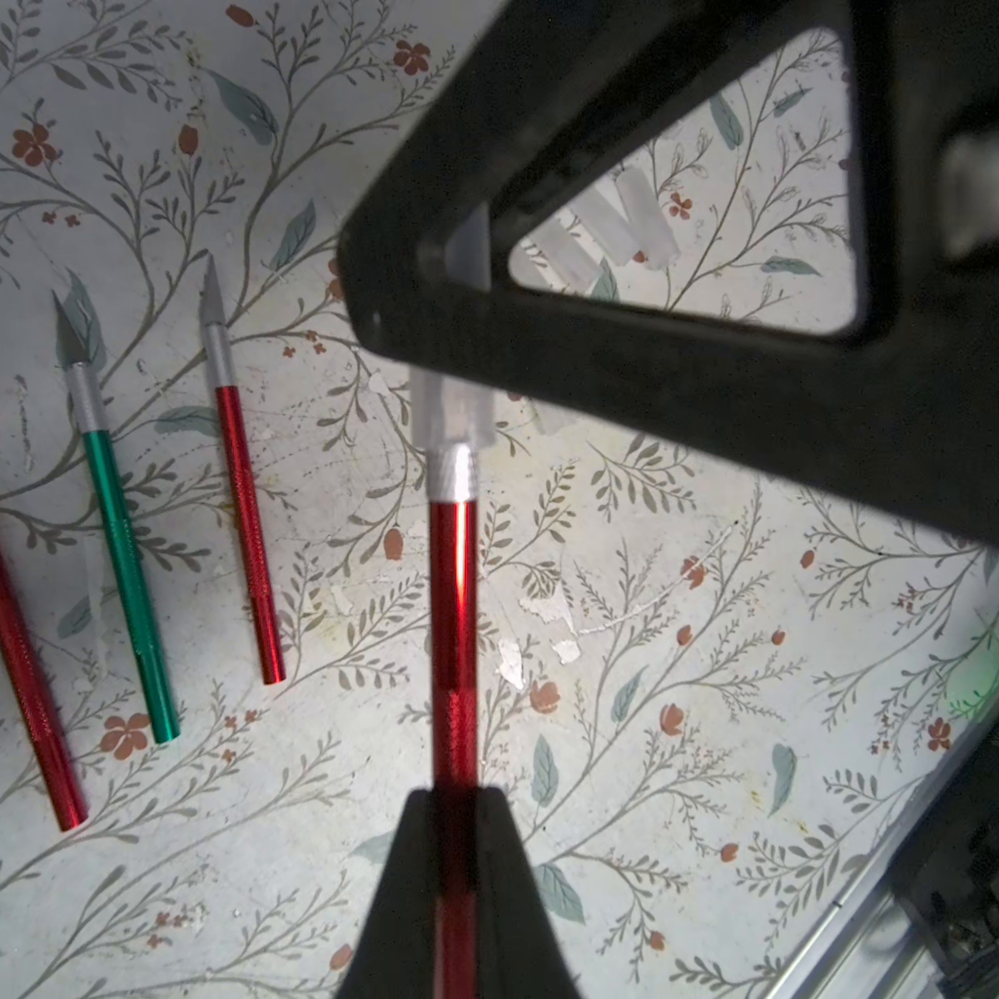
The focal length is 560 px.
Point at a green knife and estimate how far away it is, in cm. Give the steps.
Position in the image: (77, 320)
Edges: (68, 298), (161, 743)
Apparent span = sqrt((161 - 68)**2 + (743 - 298)**2) = 455 px
Actual span ~ 13.7 cm
Depth = focal length * actual span / apparent span = 560 * 13.7 / 455 = 16.9 cm
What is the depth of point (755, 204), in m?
0.260
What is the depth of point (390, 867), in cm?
7.6
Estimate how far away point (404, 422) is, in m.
0.209
